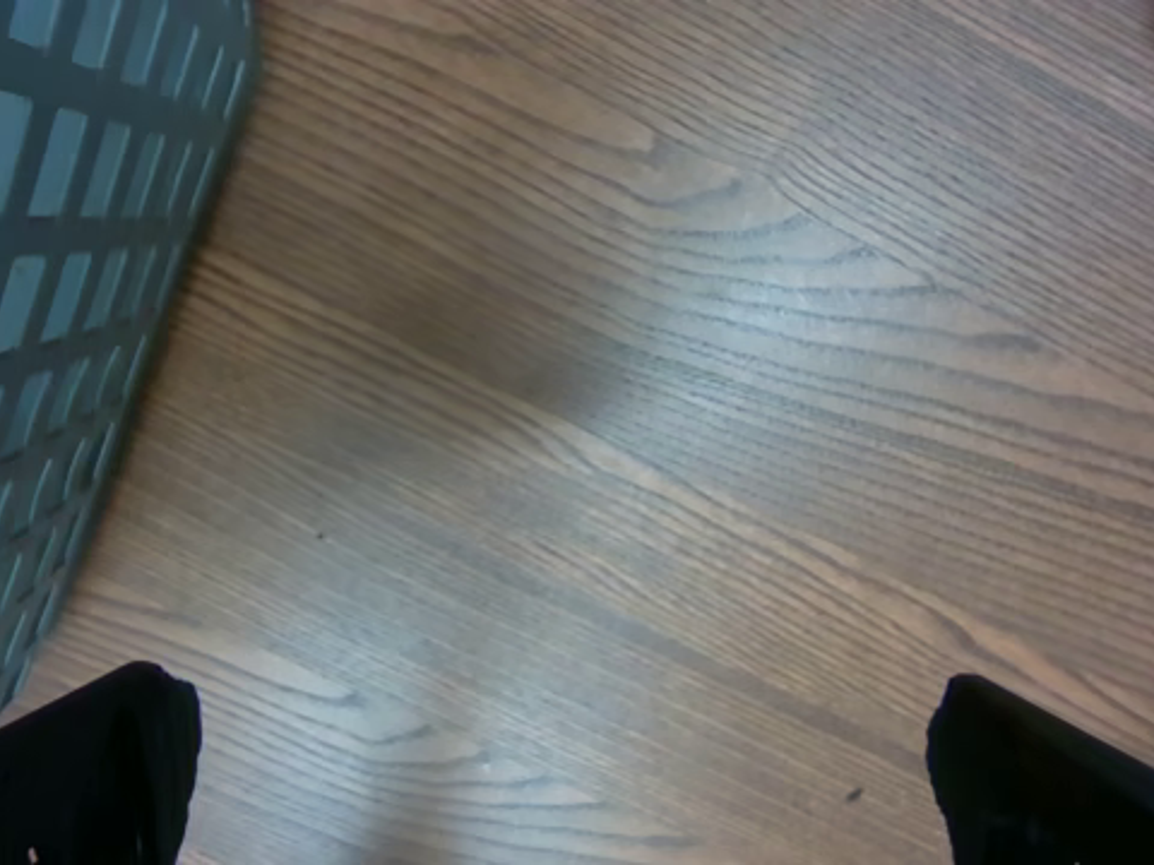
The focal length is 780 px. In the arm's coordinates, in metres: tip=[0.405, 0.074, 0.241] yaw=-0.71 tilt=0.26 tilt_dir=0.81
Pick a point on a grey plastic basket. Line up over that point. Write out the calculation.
Grey plastic basket: pixel (10, 128)
Going straight down, the gripper lands at: (549, 399)
Error right in the picture ~ -0.113 m
Error up in the picture ~ 0.081 m
Picture right, in the arm's axes = (cos(yaw), sin(yaw)) = (cos(-0.71), sin(-0.71)) = (0.758, -0.652)
Picture up, in the arm's axes = (-sin(yaw), cos(yaw)) = (0.652, 0.758)
Move = error right * picture right + error up * picture up = -0.113 * (0.758, -0.652) + 0.081 * (0.652, 0.758) = (-0.033, 0.135) m
New position = tip + move = (0.405, 0.074) + (-0.033, 0.135) = (0.372, 0.209) m
Length of the move = sqrt((-0.033)**2 + 0.135**2) = 0.139 m
Lined up to begin with (within 0.02 m)? 0.139 >= 0.02, so no
